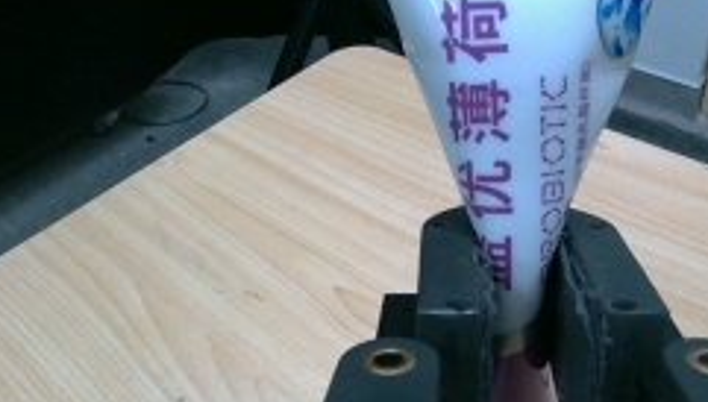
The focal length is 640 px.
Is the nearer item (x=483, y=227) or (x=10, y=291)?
(x=483, y=227)

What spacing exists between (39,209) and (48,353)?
1253 mm

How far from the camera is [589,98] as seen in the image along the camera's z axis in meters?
0.076

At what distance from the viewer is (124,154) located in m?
1.548

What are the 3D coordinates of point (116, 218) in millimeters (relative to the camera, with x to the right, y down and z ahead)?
(-127, 10, 369)

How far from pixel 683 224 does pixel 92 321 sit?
0.942 feet

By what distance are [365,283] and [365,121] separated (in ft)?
0.439

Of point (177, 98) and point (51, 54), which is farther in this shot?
point (177, 98)

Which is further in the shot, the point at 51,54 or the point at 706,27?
the point at 51,54

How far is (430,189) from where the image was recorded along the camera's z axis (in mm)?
348

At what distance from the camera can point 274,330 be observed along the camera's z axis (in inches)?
11.48

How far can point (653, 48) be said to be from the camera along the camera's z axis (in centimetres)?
128.7

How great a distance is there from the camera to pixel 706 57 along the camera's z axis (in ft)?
3.986

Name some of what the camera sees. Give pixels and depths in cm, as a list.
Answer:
- tube (527, 45): 7.2 cm

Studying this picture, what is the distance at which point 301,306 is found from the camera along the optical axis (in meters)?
0.300

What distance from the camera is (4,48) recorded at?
1334 millimetres

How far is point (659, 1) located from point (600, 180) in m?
1.086

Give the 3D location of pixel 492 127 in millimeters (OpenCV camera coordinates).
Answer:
(17, -9, 79)
